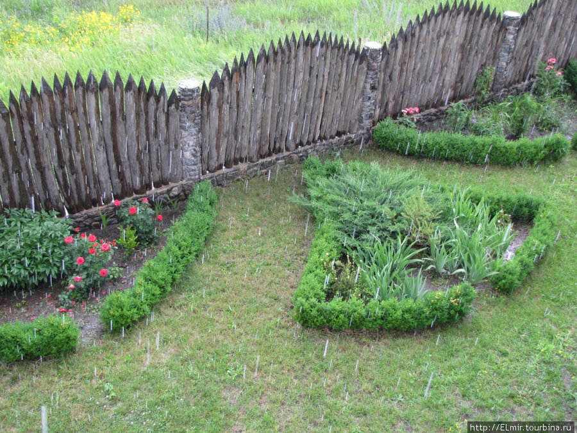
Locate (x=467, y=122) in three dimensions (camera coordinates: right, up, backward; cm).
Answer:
(383, 202, -1038)

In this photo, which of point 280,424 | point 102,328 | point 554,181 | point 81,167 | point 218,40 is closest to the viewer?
point 280,424

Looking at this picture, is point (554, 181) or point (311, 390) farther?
point (554, 181)

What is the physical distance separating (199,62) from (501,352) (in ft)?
28.2

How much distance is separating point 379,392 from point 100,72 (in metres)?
8.73

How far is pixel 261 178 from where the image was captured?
8.35 meters

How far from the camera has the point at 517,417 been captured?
4840mm

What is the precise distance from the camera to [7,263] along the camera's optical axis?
5586 mm

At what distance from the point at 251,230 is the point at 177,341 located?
2268 millimetres

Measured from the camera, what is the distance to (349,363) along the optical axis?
5.31m

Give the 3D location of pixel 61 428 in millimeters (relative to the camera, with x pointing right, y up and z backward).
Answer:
(-2092, -1953, -4461)

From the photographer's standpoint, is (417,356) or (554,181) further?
(554,181)

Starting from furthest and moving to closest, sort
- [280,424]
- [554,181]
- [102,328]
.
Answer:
[554,181], [102,328], [280,424]

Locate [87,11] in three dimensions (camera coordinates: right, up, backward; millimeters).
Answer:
(-5778, 5897, -13891)

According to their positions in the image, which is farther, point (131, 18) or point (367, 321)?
point (131, 18)

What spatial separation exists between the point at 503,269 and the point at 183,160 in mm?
4816

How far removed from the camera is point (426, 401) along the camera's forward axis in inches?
194

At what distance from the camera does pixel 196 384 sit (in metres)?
4.97

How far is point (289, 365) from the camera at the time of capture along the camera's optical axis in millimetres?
5246

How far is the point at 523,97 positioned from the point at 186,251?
8.66m

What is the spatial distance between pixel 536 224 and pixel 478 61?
16.3 feet

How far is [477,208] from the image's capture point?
705 cm

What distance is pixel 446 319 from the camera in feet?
18.9
